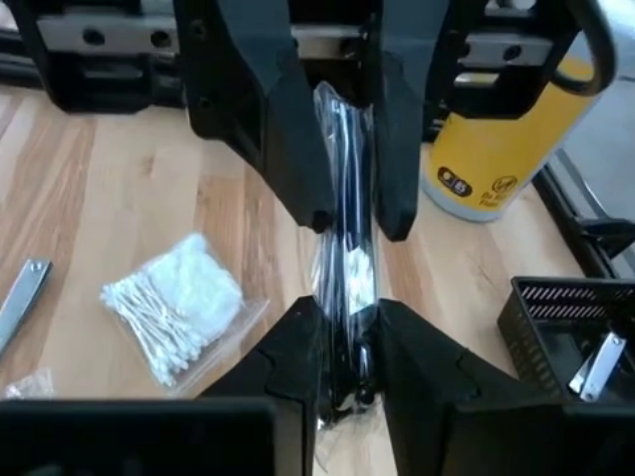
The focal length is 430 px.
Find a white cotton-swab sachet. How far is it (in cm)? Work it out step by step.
Position in the image: (188, 315)
Endpoints: (146, 263), (226, 356)
Span in the image = √((226 - 146)² + (356 - 263)²) = 123 px
True span ≈ 9.1 cm
Depth = focal length × true span / span in the image = 430 × 9.1 / 123 = 31.8 cm
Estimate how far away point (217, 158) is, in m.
0.439
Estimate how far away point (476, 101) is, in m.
0.173
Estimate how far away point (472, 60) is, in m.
0.163
